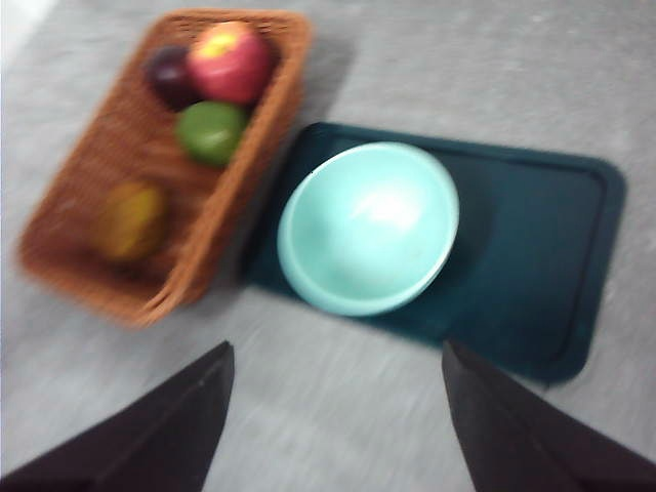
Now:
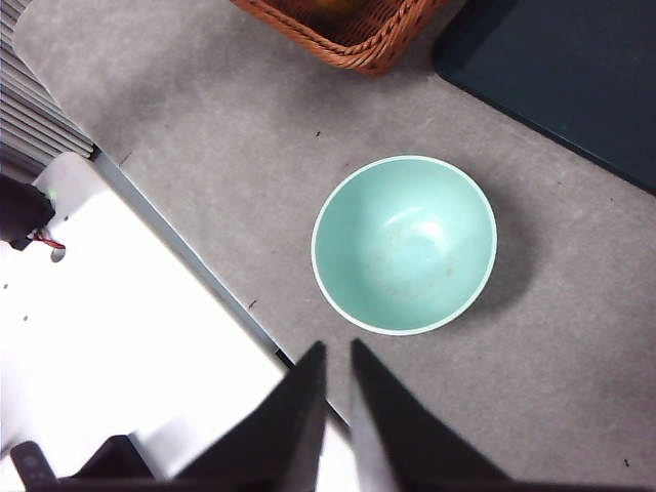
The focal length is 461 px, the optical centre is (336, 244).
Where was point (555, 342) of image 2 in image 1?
out of view
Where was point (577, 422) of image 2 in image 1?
out of view
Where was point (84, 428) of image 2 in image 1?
out of view
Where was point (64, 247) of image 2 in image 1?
out of view
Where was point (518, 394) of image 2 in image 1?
out of view
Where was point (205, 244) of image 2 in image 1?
out of view
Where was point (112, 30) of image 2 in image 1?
out of view
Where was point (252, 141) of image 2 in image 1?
[88, 405]
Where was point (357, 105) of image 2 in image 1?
[185, 334]
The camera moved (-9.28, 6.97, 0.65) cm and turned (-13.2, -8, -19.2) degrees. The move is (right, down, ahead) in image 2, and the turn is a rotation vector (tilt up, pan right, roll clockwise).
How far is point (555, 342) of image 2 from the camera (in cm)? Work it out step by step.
In image 1: out of view, so can't triangulate
Depth ~ 29.9 cm
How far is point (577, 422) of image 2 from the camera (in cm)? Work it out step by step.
In image 1: out of view, so can't triangulate
Depth ~ 28.2 cm
